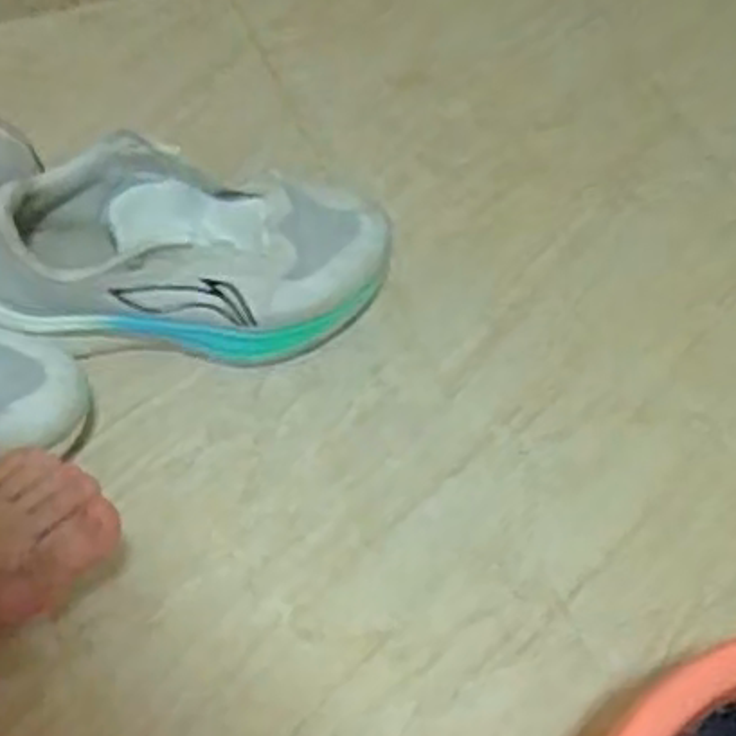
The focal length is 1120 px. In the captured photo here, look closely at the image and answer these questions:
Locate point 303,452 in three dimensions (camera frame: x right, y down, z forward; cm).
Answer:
(-4.3, 5.4, 71.5)

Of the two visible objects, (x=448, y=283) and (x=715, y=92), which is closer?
(x=448, y=283)

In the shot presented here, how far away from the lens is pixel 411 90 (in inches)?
33.20

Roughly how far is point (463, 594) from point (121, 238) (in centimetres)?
31.1

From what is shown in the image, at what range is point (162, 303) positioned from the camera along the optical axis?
68.9cm

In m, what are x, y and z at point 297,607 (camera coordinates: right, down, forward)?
(-0.042, 0.141, 0.659)

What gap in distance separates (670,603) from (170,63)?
0.53m

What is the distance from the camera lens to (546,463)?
29.54 inches

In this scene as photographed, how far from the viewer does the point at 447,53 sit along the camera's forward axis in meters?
0.85

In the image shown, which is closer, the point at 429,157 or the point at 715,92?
the point at 429,157

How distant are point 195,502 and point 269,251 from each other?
0.17 meters

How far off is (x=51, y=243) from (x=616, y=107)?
1.544ft

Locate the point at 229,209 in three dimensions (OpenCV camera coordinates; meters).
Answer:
(-0.090, -0.102, 0.718)

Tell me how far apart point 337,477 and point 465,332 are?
14.5 cm

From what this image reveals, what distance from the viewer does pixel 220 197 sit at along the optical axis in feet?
2.38

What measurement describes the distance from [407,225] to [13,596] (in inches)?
15.26

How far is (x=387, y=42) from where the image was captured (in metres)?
0.85

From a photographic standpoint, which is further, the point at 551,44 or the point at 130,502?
the point at 551,44

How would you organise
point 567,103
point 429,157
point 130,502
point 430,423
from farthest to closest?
point 567,103 > point 429,157 > point 430,423 > point 130,502

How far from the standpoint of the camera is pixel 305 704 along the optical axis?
630mm

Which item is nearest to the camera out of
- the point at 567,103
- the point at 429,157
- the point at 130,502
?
the point at 130,502

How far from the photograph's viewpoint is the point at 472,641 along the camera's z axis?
672mm

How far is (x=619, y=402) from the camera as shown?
30.54 inches
